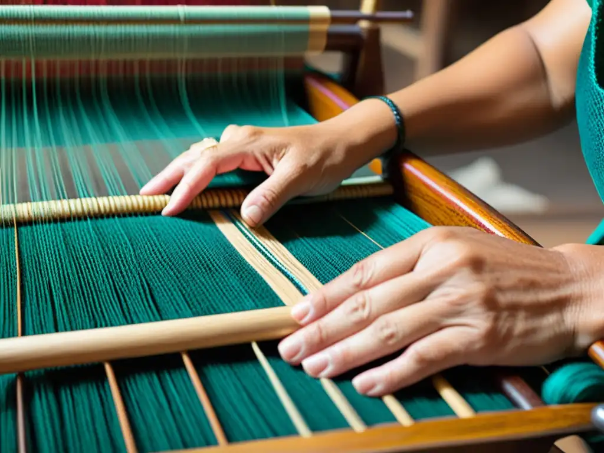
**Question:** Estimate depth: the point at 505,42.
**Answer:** I'd estimate 92.3 cm.

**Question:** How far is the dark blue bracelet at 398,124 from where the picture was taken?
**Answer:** The camera is 85.8 cm from the dark blue bracelet at 398,124.

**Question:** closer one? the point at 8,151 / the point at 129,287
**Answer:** The point at 129,287, it seems.

